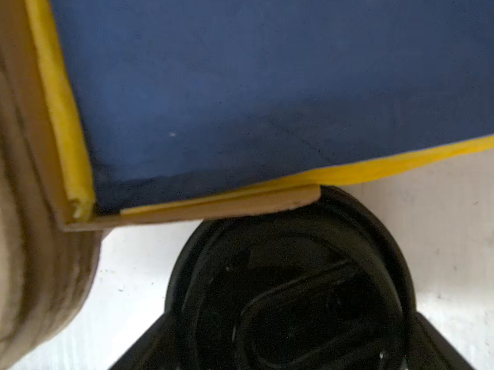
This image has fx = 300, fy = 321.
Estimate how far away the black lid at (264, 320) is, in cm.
9.7
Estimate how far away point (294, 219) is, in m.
0.094
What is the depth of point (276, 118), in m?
0.075
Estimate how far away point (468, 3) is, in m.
0.070
